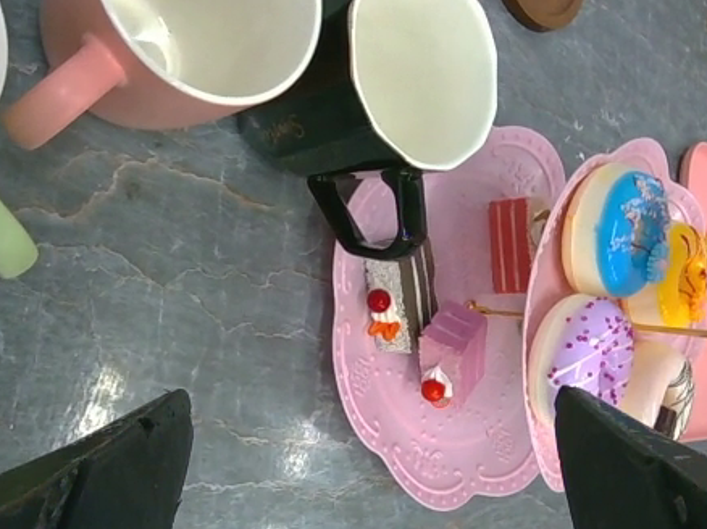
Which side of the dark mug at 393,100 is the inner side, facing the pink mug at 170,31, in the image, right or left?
left

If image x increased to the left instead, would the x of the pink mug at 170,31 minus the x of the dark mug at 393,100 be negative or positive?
positive

